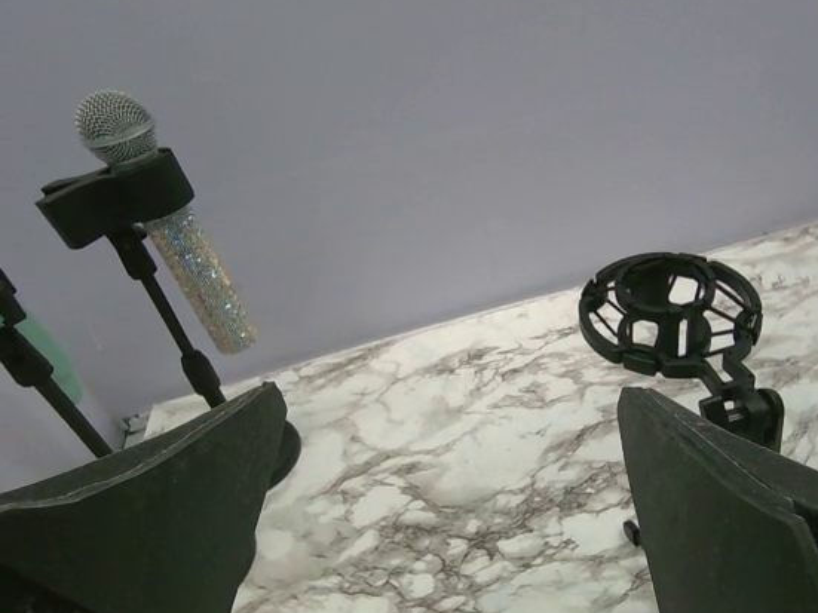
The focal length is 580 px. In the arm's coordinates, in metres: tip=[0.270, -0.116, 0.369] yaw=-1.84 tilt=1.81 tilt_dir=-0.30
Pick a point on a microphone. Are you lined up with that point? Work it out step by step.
Microphone: pixel (113, 123)
Spot straight below the gripper: below the image
Error right in the image ≈ -0.254 m
Error up in the image ≈ 0.304 m
Image right, in the arm's axes = (cos(yaw), sin(yaw)) = (cos(-1.84), sin(-1.84)) = (-0.266, -0.964)
Image up, in the arm's axes = (-sin(yaw), cos(yaw)) = (0.964, -0.266)
Move = error right · image right + error up · image up = -0.254 · (-0.266, -0.964) + 0.304 · (0.964, -0.266) = (0.361, 0.164) m
Goal = tip + move = (0.270, -0.116) + (0.361, 0.164) = (0.631, 0.048) m
Length of the move = √(0.361² + 0.164²) = 0.397 m
Lined up (within 0.02 m)? 0.397 ≥ 0.02, so no
